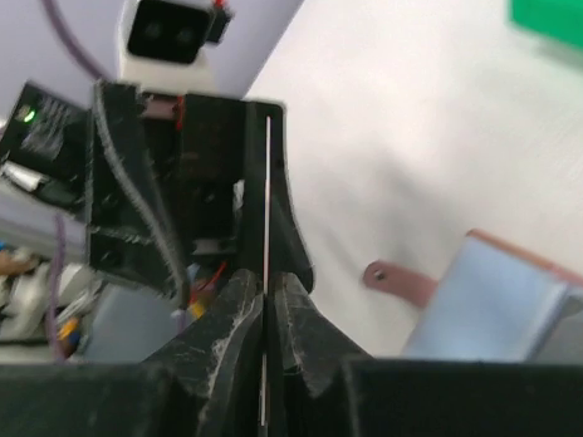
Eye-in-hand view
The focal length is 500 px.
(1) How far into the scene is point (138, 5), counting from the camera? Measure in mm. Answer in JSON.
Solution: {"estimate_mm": 250}
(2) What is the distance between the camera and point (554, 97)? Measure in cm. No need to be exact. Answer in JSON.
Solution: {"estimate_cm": 30}
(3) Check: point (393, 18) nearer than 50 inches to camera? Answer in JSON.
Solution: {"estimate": true}
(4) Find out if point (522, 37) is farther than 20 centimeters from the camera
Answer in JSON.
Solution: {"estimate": true}
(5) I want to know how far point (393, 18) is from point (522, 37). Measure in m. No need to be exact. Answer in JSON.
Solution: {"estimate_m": 0.16}
